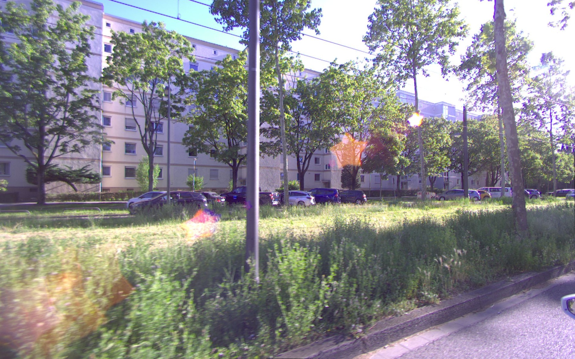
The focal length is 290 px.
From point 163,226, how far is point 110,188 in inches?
1149

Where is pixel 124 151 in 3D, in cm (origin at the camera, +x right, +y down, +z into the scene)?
(-1959, -340, 3490)

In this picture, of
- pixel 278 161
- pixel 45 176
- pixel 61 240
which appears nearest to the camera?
pixel 61 240

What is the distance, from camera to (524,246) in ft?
16.1

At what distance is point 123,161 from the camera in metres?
34.8

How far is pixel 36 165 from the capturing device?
26.1 m

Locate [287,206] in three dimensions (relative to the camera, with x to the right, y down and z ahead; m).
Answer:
(-0.14, 1.37, 16.60)

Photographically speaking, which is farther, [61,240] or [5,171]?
[5,171]

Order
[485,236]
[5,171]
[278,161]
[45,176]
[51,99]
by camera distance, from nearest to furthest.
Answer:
[485,236]
[51,99]
[45,176]
[5,171]
[278,161]

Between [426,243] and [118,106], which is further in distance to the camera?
[118,106]

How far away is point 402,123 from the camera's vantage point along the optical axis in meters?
40.5

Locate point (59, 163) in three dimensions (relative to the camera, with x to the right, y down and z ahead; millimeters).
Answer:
(-23537, -1788, 30161)

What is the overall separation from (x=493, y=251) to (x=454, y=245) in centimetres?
81

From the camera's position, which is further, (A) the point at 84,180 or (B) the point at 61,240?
(A) the point at 84,180

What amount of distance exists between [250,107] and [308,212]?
11.4 m

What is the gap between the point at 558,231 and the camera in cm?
684

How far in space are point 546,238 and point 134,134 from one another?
3843cm

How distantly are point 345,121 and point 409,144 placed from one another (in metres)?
14.1

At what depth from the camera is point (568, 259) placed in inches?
213

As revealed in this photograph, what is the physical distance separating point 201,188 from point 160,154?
6.56 m

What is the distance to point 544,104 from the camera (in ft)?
109

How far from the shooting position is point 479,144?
4820 cm

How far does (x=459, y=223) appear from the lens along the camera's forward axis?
26.8 ft
